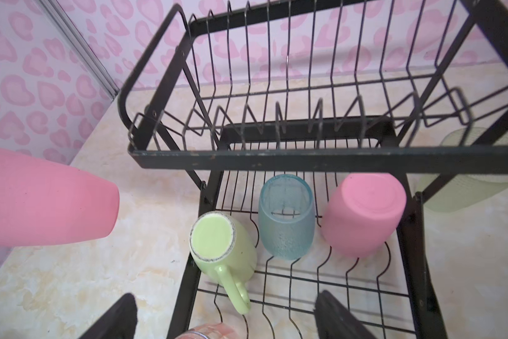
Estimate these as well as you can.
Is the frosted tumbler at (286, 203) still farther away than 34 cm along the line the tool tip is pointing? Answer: No
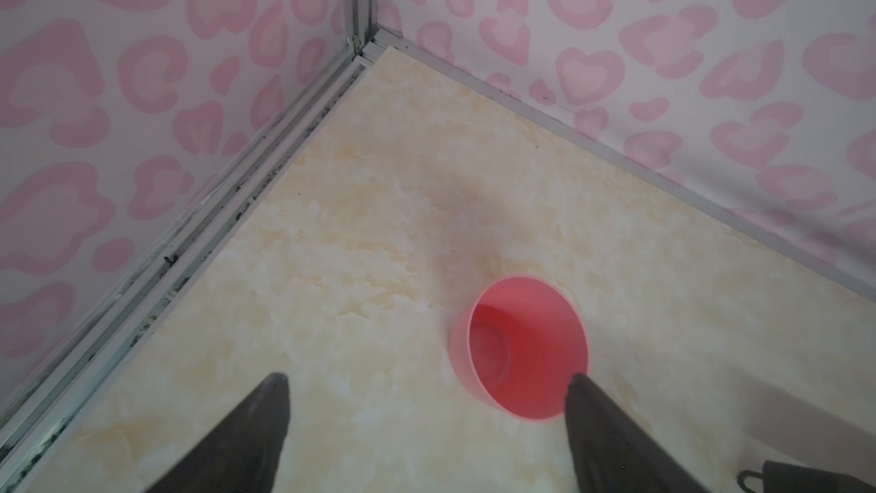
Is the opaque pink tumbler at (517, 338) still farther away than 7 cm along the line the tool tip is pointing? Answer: Yes
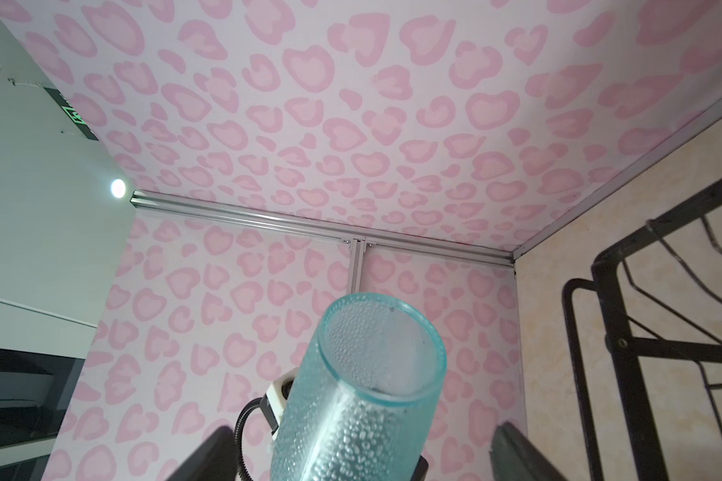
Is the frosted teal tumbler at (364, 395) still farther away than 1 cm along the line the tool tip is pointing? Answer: Yes
